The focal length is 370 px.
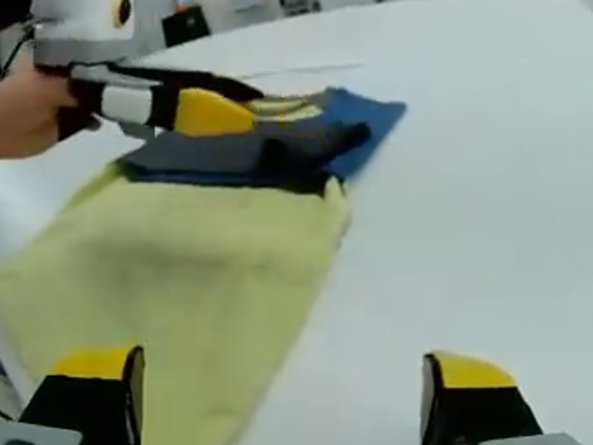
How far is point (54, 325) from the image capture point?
0.232m

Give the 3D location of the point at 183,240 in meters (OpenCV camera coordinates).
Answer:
(-0.087, 0.015, 0.277)

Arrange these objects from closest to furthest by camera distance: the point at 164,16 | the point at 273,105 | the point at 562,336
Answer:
the point at 562,336, the point at 273,105, the point at 164,16

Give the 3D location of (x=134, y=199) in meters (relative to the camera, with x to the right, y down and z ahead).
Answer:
(-0.168, -0.022, 0.358)

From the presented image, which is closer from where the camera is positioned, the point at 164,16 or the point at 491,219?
the point at 491,219

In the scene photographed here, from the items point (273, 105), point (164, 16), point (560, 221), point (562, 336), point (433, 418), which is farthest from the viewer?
point (164, 16)

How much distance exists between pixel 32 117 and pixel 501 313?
31.3cm

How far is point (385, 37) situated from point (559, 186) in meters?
0.504

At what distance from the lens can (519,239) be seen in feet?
0.612

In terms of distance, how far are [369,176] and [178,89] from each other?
154 millimetres

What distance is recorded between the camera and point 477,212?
0.703 feet

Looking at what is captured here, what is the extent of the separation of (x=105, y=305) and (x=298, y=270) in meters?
0.143

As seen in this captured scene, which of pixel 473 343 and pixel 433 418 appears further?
pixel 473 343

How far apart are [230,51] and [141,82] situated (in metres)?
0.773

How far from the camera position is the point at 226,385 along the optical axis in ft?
0.554

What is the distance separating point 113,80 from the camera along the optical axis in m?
0.212

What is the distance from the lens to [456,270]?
18.7cm

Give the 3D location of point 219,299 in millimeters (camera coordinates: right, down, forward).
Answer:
(-46, 48, 218)

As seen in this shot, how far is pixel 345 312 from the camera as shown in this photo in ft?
0.619

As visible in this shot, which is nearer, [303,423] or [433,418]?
[433,418]

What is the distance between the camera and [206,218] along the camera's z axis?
0.293m

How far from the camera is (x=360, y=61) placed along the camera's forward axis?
0.512 m

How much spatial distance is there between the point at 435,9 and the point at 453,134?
0.626 m
